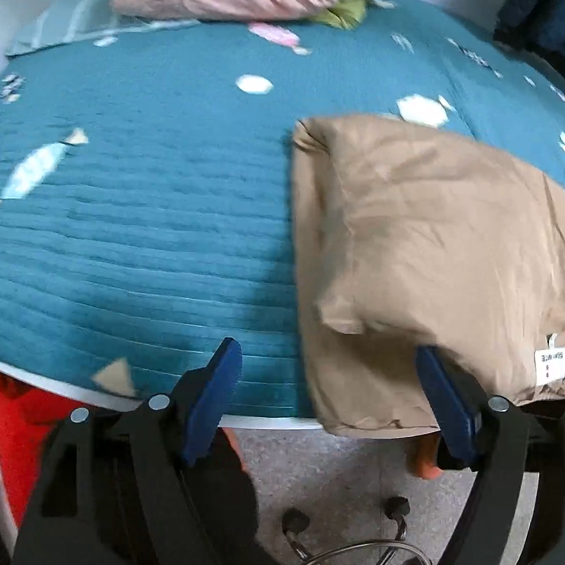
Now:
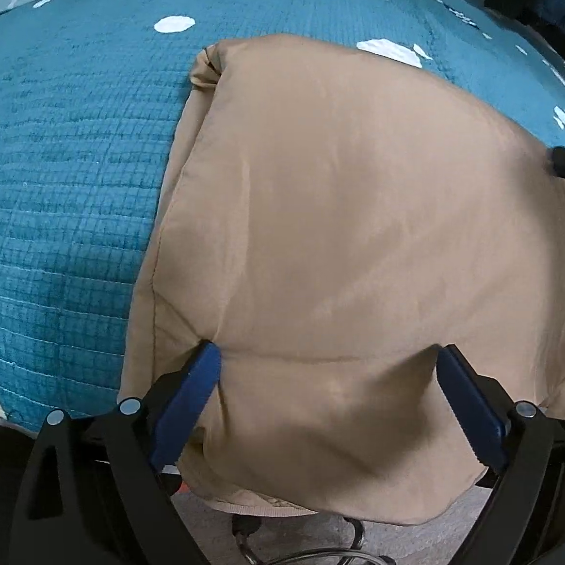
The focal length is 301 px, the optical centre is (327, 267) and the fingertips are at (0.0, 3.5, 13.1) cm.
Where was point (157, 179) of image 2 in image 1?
[285, 214]
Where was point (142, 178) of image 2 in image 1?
[271, 212]
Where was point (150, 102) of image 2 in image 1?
[258, 153]
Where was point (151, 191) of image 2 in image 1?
[281, 222]
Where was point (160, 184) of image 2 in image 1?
[289, 218]
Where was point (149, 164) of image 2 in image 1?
[274, 202]
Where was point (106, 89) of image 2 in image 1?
[214, 137]
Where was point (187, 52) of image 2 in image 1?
[277, 113]
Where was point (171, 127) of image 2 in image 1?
[284, 175]
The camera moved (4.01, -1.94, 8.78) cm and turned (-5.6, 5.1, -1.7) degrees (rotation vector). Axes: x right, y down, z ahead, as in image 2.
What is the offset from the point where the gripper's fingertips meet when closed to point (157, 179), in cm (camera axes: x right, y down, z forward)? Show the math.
Same point in image 1: (285, 214)
Lens distortion: too large to triangulate
Depth by eye ≈ 14.8 cm
Right of the camera ≈ -9.8 cm
Down from the camera ≈ -5.1 cm
Offset = (right, down, depth) - fingertips = (-9.8, -5.1, 14.8) - (0.0, 3.5, 13.1) = (-9.8, -8.6, 1.7) cm
Between the fingers? no
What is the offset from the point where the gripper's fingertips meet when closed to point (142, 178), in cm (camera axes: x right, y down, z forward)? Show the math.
Same point in image 1: (271, 212)
Lens distortion: too large to triangulate
Depth by eye ≈ 14.5 cm
Right of the camera ≈ -10.8 cm
Down from the camera ≈ -5.1 cm
Offset = (right, down, depth) - fingertips = (-10.8, -5.1, 14.5) - (0.0, 3.5, 13.1) = (-10.8, -8.6, 1.4) cm
Between the fingers? no
